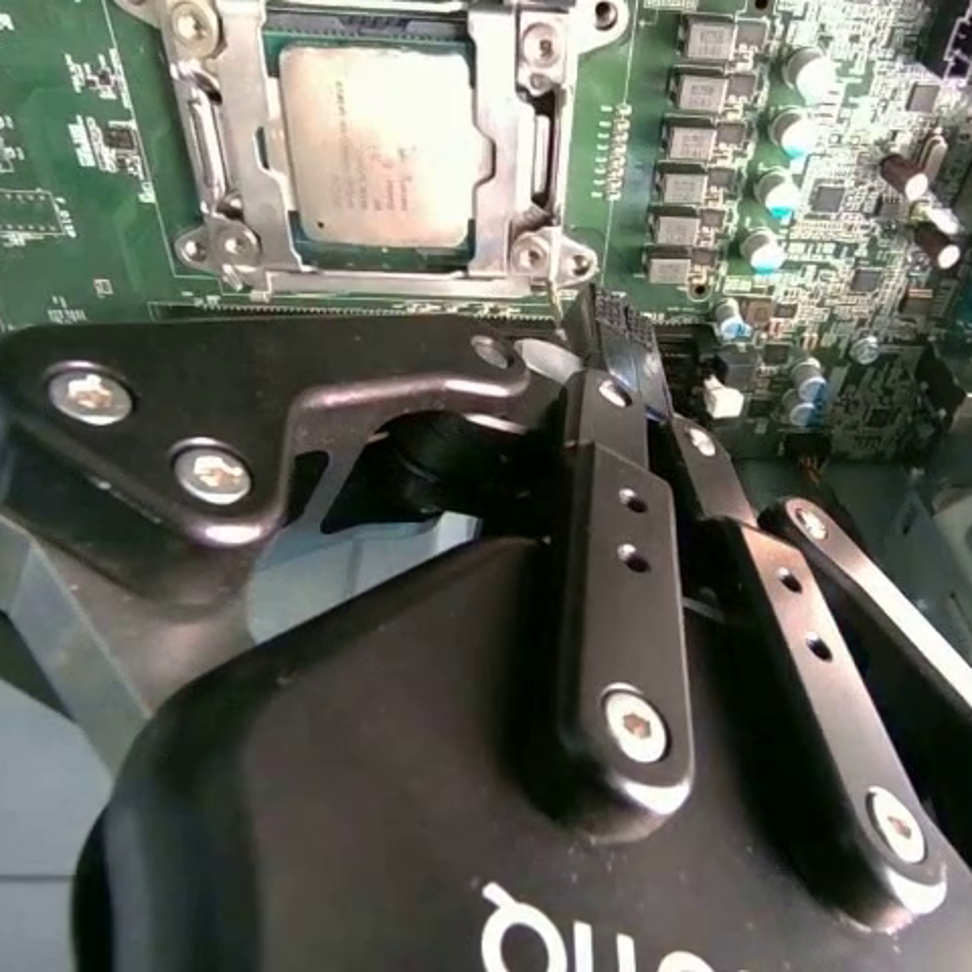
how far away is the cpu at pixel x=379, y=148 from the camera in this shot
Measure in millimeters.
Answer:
~175 mm
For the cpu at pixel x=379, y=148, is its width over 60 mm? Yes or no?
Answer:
No
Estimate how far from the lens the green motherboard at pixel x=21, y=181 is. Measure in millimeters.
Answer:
~185 mm
